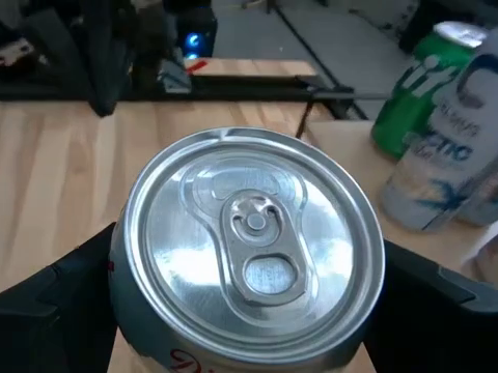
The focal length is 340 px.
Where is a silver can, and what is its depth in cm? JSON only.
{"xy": [247, 253], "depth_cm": 7.3}
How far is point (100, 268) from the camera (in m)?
0.076
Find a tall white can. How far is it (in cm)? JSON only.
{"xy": [492, 98], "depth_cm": 19.9}
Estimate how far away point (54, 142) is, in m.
0.524
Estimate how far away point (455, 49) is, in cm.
26.7
